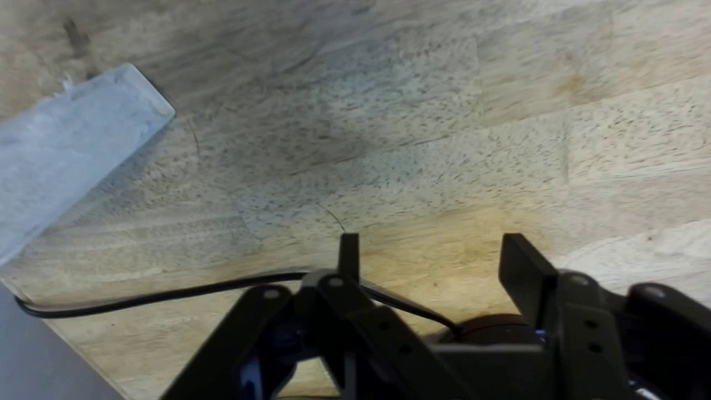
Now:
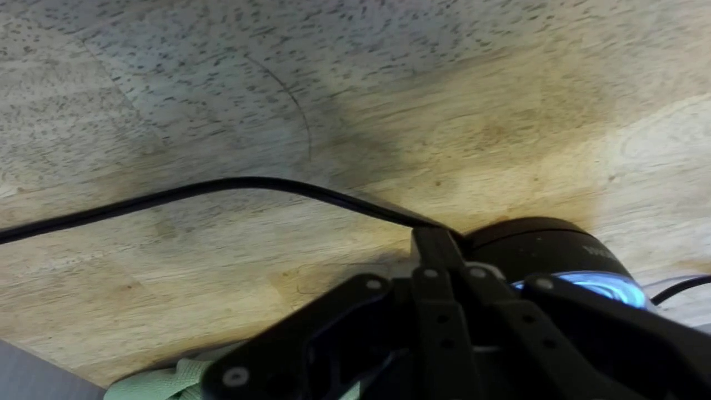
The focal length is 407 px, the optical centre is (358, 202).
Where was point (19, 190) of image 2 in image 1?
[162, 271]
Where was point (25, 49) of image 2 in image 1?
[197, 195]
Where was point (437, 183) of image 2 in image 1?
[435, 284]
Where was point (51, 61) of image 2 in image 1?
[209, 202]
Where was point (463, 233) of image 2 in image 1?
[456, 322]
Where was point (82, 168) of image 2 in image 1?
[205, 260]
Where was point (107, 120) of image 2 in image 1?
[229, 233]
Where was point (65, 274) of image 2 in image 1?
[169, 329]
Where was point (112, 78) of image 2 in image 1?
[239, 211]
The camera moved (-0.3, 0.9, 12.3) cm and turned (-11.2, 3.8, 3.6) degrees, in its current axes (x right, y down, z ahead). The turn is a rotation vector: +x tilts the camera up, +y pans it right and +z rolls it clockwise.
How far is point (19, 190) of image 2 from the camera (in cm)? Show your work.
Same point in image 1: (162, 271)
Lens distortion: small
Without the rotation = (162, 271) rotated by (11.2, -3.8, -3.6) degrees = (134, 205)
Disparity in x = 134 − 19 = 115 px
Pixels from centre = 134 − 358 = -224 px
Depth = (focal length × move right − pixels from centre × move ahead) ÷ disparity = (407 × (-0.3) − (-224) × 12.3) ÷ 115 = (-122.1 − (-2755.2)) ÷ 115 = 2633.1 ÷ 115 = 22.9 cm
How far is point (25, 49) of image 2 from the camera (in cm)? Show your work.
Same point in image 1: (197, 195)
Lens distortion: small
Without the rotation = (197, 195) rotated by (11.2, -3.8, -3.6) degrees = (158, 124)
Disparity in x = 158 − 25 = 133 px
Pixels from centre = 158 − 358 = -200 px
Depth = (focal length × move right − pixels from centre × move ahead) ÷ disparity = (407 × (-0.3) − (-200) × 12.3) ÷ 133 = (-122.1 − (-2460)) ÷ 133 = 2337.9 ÷ 133 = 17.6 cm
